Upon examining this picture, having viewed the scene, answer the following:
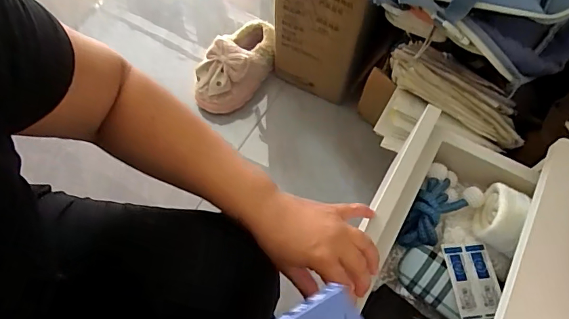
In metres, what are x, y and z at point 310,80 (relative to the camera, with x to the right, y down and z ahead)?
(0.059, -0.178, 0.953)

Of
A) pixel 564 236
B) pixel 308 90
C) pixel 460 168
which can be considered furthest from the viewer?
pixel 308 90

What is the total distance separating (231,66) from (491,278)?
2.153 ft

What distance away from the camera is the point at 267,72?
0.998m

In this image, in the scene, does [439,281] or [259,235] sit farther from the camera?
[439,281]

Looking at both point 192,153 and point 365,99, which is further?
point 365,99

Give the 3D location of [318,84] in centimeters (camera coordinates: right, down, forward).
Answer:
(7.6, -16.9, 95.3)

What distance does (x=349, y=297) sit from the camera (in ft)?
1.082

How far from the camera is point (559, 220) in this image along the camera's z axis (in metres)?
0.477

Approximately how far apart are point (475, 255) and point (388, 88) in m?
0.386

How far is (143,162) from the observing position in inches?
16.42

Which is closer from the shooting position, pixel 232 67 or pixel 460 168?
pixel 460 168

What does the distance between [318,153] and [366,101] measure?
5.68 inches

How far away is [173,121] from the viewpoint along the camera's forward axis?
0.385 m

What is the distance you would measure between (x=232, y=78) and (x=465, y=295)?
0.632 meters

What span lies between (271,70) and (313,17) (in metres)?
0.244

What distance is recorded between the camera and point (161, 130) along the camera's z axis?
0.389m

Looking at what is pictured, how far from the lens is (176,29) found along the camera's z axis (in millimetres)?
1160

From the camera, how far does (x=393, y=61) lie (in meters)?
0.716

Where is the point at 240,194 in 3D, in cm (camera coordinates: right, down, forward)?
(-4.0, 3.2, 38.8)

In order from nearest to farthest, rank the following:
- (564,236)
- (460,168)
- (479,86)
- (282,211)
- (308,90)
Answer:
(282,211), (564,236), (460,168), (479,86), (308,90)

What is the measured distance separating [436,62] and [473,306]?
38.1 cm

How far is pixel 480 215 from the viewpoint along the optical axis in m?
0.516
